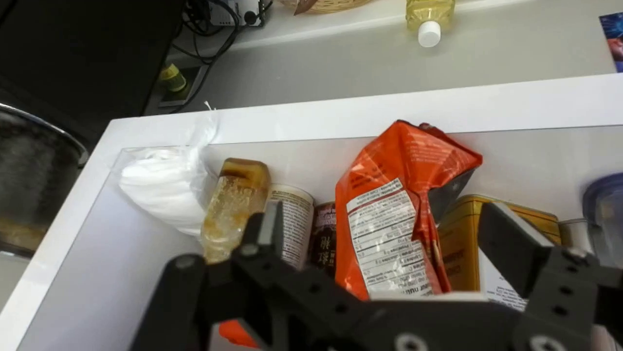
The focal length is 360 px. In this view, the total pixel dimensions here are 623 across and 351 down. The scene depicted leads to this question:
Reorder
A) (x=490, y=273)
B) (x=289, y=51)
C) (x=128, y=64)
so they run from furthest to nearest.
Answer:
(x=289, y=51), (x=128, y=64), (x=490, y=273)

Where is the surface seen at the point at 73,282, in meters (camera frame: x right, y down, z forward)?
(-0.204, 0.090, 0.304)

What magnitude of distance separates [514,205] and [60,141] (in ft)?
1.417

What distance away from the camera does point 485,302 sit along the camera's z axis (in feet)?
0.317

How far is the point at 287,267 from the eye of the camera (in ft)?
0.347

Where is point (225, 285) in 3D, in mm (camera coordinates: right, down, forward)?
(-27, 33, 108)

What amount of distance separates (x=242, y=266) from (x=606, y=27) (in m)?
0.598

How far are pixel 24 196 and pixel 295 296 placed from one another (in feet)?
1.246

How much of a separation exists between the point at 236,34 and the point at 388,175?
1.977 ft

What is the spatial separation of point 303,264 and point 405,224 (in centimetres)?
13.3

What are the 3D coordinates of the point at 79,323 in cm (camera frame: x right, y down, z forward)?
(-20.0, 12.5, 30.4)

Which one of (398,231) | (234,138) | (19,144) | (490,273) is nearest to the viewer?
(398,231)

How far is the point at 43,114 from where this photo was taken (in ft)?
1.106

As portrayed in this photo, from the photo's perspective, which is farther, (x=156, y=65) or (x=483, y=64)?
(x=483, y=64)

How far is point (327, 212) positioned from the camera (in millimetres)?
360

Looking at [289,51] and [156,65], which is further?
[289,51]

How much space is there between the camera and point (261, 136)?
0.299 m

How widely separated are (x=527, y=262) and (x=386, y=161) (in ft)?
0.425

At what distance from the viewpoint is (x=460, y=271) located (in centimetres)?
28.3

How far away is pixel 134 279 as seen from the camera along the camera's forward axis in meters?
0.356

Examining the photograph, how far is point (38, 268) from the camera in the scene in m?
0.305

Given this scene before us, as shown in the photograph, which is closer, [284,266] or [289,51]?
[284,266]

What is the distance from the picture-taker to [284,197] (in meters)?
0.341
